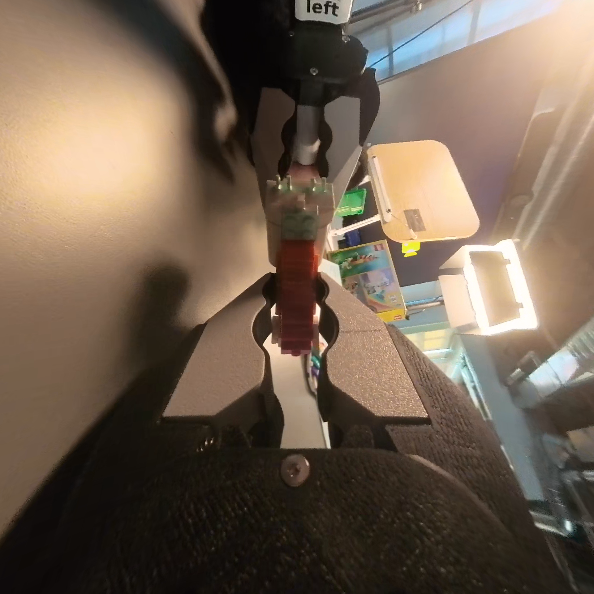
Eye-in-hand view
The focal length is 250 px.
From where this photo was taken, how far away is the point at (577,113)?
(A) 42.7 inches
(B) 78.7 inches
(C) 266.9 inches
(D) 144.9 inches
(B)
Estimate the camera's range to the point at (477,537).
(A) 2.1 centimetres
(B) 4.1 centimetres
(B)
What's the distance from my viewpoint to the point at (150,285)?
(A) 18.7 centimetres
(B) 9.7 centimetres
(B)
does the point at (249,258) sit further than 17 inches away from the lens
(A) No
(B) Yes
(A)
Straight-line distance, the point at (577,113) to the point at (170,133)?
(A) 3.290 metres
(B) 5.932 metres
(A)
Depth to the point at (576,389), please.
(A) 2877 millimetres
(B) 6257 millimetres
(A)
